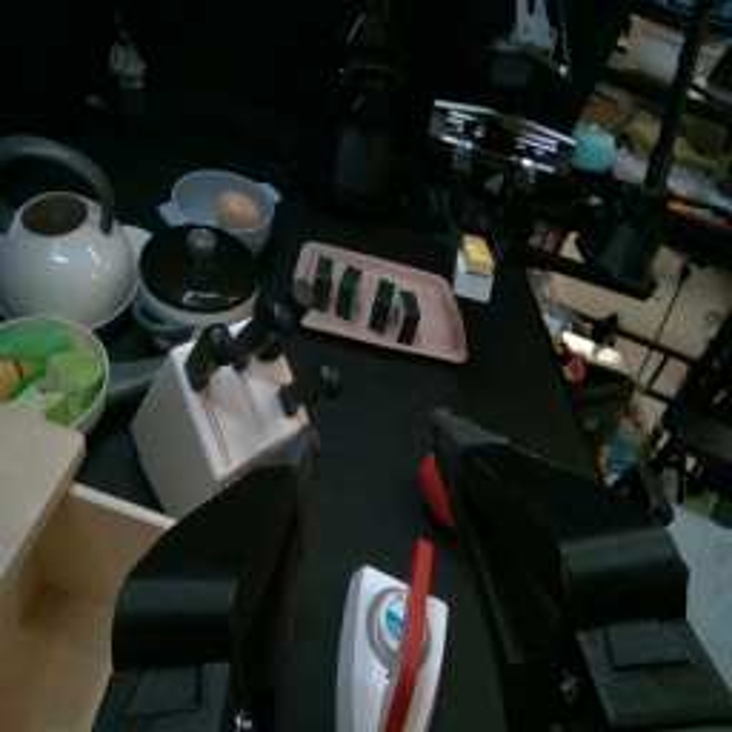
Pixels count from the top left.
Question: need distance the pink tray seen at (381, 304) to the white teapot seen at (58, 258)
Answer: 32.9 centimeters

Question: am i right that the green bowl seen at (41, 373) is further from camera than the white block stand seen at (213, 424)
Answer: yes

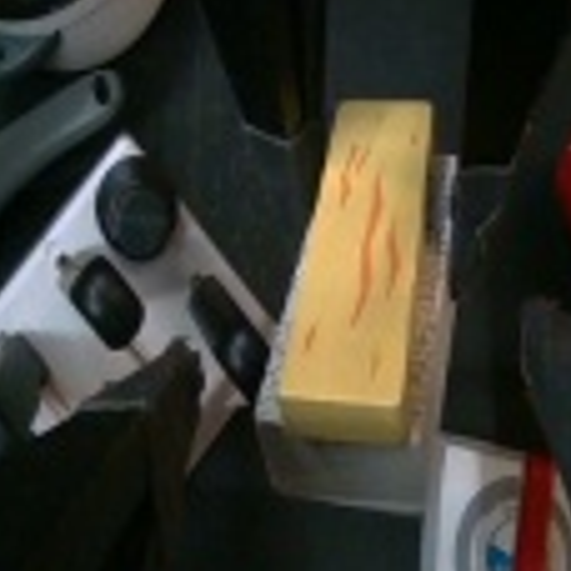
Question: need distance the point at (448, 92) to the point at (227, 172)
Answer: 11.5 centimeters

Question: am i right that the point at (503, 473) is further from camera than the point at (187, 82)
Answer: no

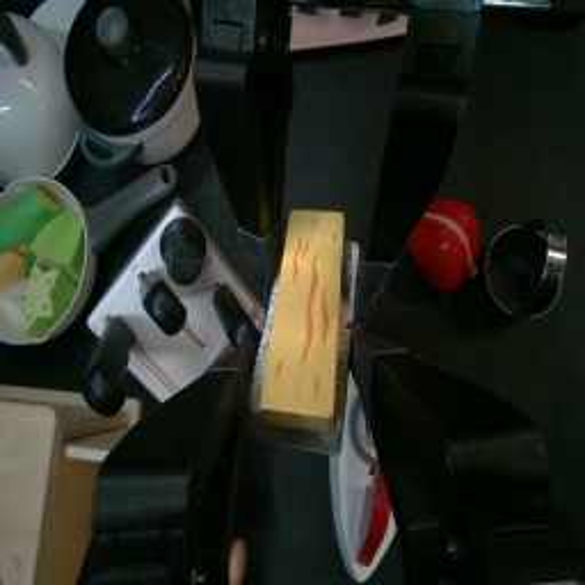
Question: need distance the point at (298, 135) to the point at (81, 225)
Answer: 21.2 centimeters

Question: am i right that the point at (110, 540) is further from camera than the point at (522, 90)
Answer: no

